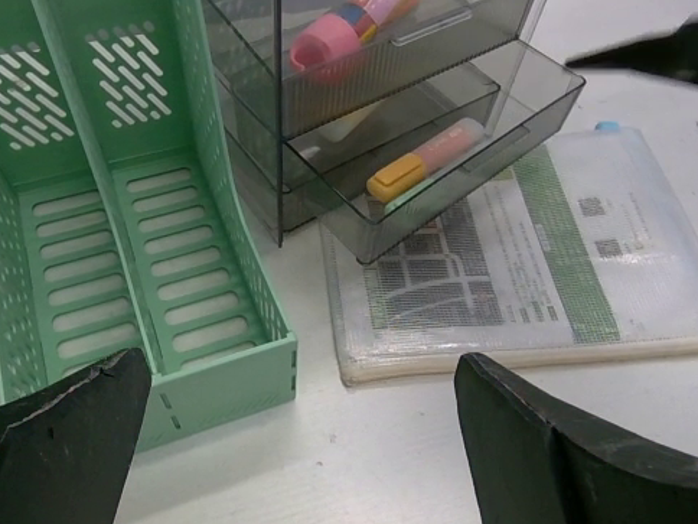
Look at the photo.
### To slide the green rack at (56, 221) away from the centre of the photo, which side of it should I push, left or right?
right

### Would the test x < width / 2 evaluate to true for the green rack at (56, 221)?
yes

